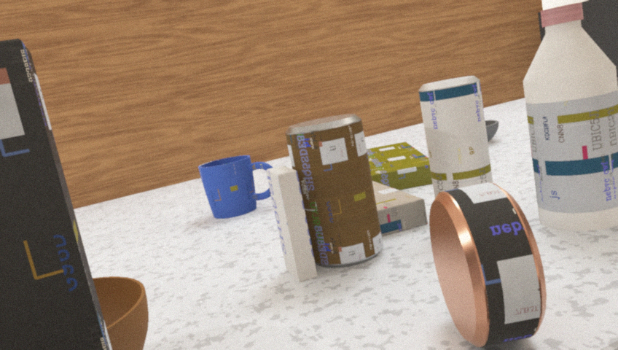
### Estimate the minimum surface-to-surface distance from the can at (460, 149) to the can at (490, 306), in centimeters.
13.6 centimeters

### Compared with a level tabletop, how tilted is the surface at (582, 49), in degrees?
59 degrees

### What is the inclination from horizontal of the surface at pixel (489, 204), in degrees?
27 degrees

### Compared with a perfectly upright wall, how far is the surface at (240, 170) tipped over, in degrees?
1 degree

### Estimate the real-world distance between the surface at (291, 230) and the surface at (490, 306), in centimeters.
20.0 centimeters

